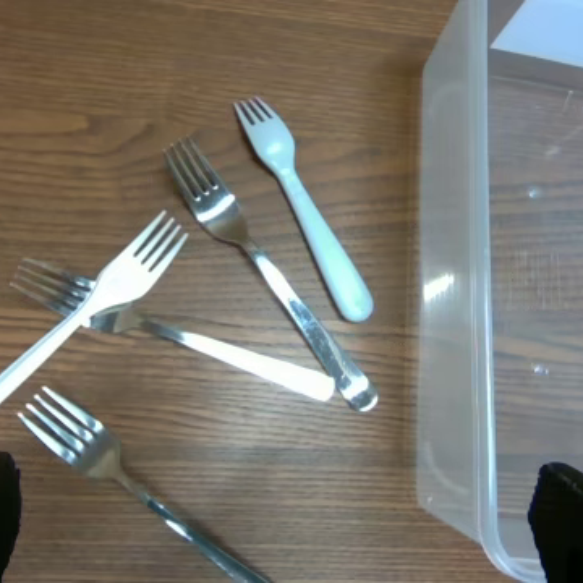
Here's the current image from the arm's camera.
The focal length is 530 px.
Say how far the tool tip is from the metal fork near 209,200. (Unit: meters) ~0.242m
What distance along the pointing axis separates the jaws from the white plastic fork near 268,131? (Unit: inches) ~10.5in
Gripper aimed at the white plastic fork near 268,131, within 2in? yes
